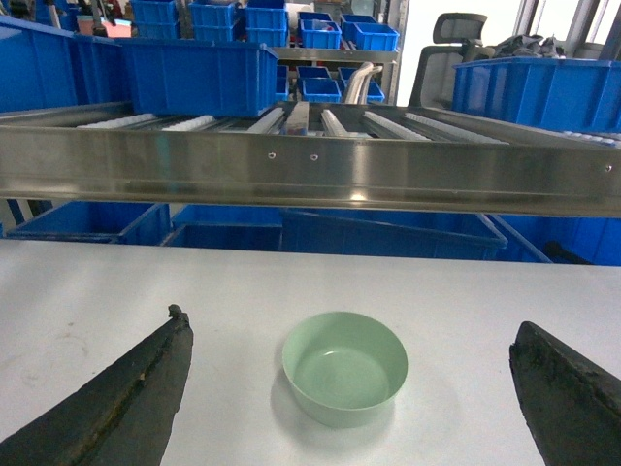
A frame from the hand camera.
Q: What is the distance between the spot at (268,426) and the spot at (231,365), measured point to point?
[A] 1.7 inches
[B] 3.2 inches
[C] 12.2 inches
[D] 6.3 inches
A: [B]
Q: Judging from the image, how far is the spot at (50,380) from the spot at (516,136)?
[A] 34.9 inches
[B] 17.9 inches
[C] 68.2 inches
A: [A]
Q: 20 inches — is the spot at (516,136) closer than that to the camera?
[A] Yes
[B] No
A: [B]
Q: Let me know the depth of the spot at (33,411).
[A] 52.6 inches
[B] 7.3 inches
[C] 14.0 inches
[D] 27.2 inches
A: [C]
